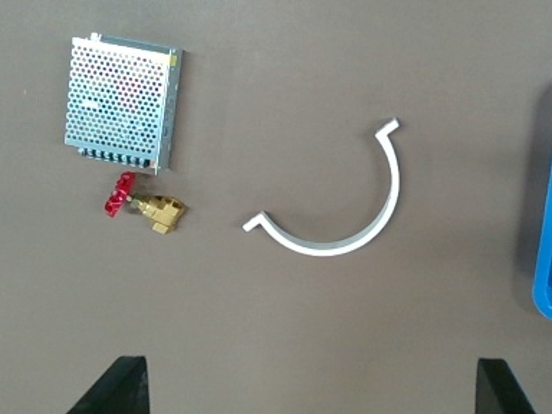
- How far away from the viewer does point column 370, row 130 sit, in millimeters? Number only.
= 582
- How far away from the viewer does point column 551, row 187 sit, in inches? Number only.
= 21.5
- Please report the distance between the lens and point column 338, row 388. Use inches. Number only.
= 26.2
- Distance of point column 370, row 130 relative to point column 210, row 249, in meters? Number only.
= 0.223
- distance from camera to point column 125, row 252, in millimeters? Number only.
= 659
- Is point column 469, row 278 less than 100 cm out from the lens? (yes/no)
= Yes
